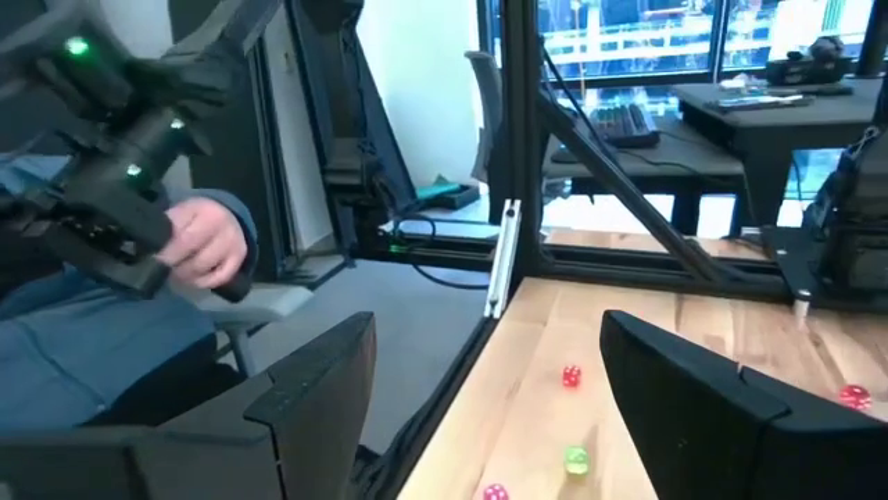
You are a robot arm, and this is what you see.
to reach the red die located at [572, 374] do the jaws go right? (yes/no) Yes
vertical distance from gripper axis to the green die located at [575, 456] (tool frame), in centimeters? Down by 19.7 centimetres
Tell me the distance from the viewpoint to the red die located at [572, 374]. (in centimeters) 40.2 centimetres
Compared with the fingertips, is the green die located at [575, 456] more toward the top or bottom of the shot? Bottom
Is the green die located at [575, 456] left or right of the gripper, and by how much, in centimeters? Right by 7.7 centimetres
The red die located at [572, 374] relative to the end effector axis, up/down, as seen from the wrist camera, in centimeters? Down by 19.1 centimetres
